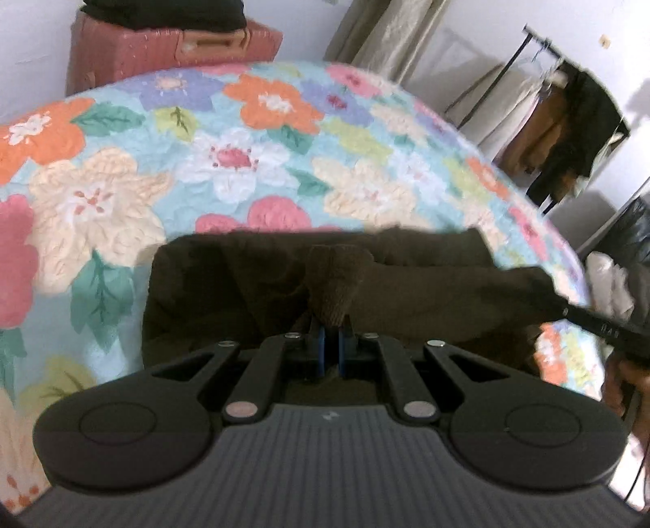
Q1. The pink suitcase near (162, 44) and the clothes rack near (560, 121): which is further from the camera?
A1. That's the clothes rack.

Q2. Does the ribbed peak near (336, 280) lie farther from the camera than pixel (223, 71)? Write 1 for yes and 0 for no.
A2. 0

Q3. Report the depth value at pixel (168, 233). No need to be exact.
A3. The depth is 23 cm.

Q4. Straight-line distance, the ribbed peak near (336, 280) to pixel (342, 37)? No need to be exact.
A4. About 145 cm, straight-line.

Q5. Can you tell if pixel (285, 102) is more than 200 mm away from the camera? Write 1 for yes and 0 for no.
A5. 1

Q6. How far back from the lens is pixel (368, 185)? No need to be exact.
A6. Close to 40 cm.

